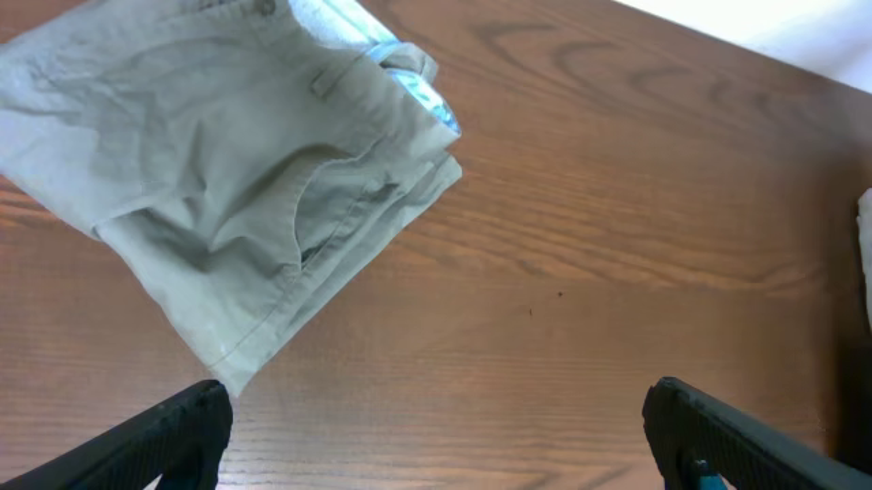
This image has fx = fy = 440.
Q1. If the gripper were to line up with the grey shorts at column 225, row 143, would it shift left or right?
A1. Left

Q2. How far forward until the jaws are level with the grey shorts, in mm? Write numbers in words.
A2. Two hundred twenty-six millimetres

